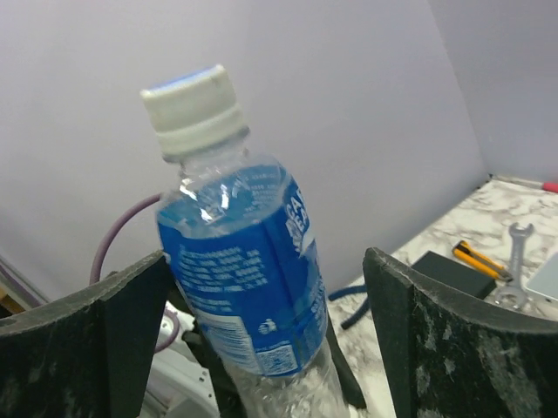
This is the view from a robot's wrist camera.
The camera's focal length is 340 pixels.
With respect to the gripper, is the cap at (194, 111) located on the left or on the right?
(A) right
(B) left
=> (B)
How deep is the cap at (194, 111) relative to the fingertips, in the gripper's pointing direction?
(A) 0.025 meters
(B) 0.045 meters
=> (A)
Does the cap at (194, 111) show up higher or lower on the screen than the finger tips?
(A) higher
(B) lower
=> (A)
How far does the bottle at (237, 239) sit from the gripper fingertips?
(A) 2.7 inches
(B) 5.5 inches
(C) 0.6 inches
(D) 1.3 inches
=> (D)
